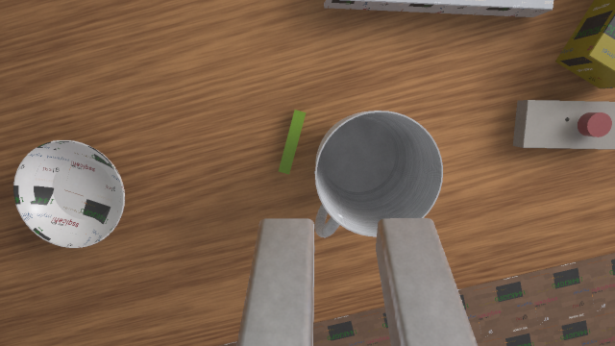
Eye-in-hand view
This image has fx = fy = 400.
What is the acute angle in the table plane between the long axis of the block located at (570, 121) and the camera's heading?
89 deg
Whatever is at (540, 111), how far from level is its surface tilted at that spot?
0 deg
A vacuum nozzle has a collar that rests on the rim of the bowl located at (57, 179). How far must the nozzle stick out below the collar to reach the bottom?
26 mm
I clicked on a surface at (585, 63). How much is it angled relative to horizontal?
90 deg
